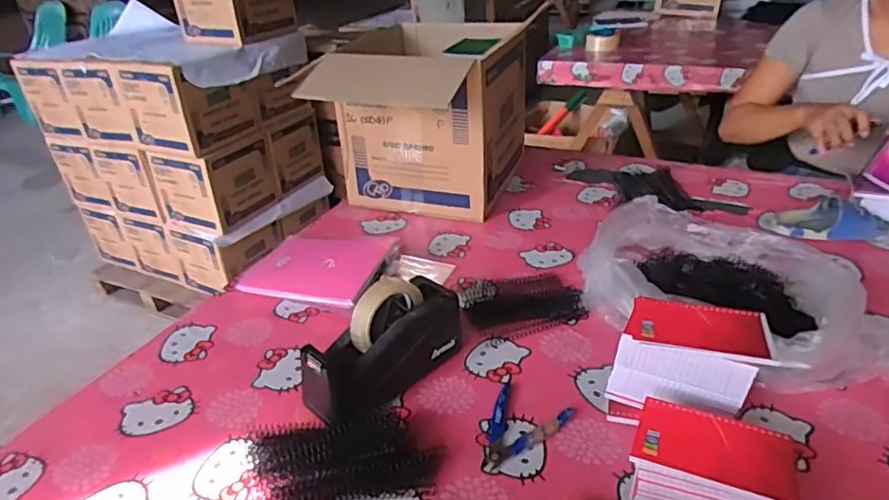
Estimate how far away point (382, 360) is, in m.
0.65
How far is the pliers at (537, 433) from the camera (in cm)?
63.6
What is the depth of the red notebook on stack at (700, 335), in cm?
60.9
